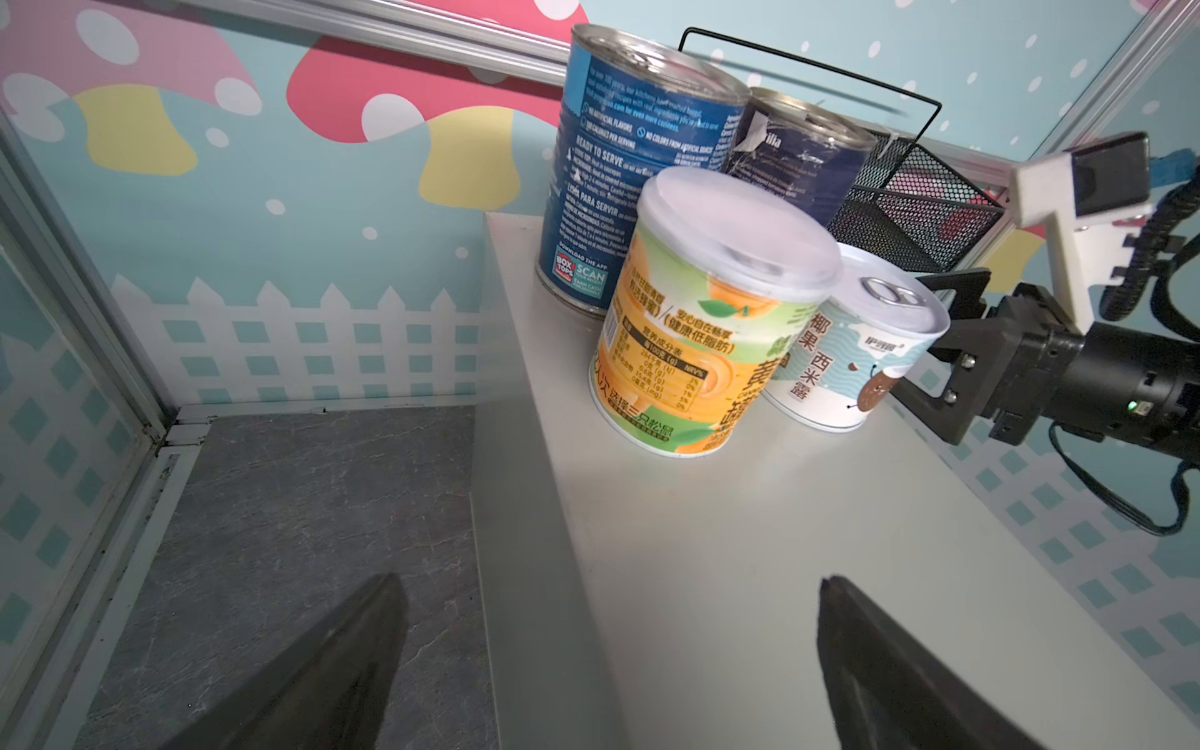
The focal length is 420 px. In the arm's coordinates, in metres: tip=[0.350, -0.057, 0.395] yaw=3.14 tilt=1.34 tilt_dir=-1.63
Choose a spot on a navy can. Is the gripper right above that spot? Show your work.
Navy can: at (652, 105)
Where the gripper would land: (573, 662)
Gap right in the image ≈ 0.004 m
Gap up in the image ≈ 0.149 m
Image right, in the arm's axes = (cos(yaw), sin(yaw)) = (cos(3.14), sin(3.14)) = (-1.000, 0.002)
Image up, in the arm's axes = (-sin(yaw), cos(yaw)) = (-0.002, -1.000)
Move = gap right × image right + gap up × image up = 0.004 × (-1.000, 0.002) + 0.149 × (-0.002, -1.000) = (-0.004, -0.149) m
Goal = tip + move = (0.350, -0.057) + (-0.004, -0.149) = (0.346, -0.206) m
Distance to move = √((-0.004)² + (-0.149)²) = 0.149 m
Lined up (within 0.02 m)? 0.149 ≥ 0.02, so no
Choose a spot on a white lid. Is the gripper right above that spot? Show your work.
White lid: at (731, 227)
Where the gripper would land: (573, 662)
Gap right in the image ≈ 0.031 m
Gap up in the image ≈ 0.090 m
Image right, in the arm's axes = (cos(yaw), sin(yaw)) = (cos(3.14), sin(3.14)) = (-1.000, 0.002)
Image up, in the arm's axes = (-sin(yaw), cos(yaw)) = (-0.002, -1.000)
Move = gap right × image right + gap up × image up = 0.031 × (-1.000, 0.002) + 0.090 × (-0.002, -1.000) = (-0.031, -0.090) m
Goal = tip + move = (0.350, -0.057) + (-0.031, -0.090) = (0.319, -0.147) m
Distance to move = √((-0.031)² + (-0.090)²) = 0.095 m
Lined up (within 0.02 m)? 0.095 ≥ 0.02, so no
